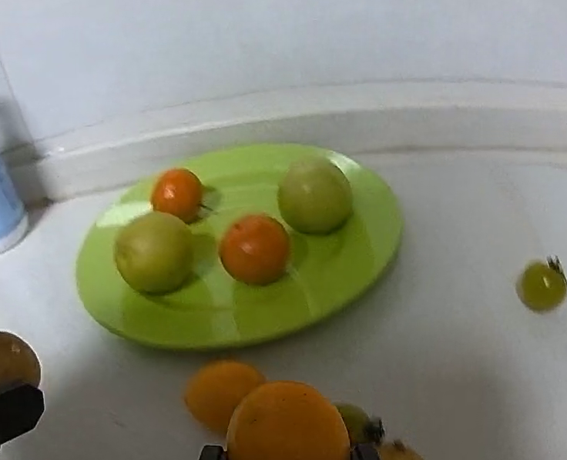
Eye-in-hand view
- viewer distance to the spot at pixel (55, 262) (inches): 13.6
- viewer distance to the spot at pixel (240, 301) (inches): 10.6
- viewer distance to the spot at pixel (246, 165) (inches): 15.2
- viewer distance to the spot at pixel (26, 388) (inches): 5.1
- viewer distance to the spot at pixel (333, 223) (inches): 11.9
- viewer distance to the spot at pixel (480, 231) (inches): 12.1
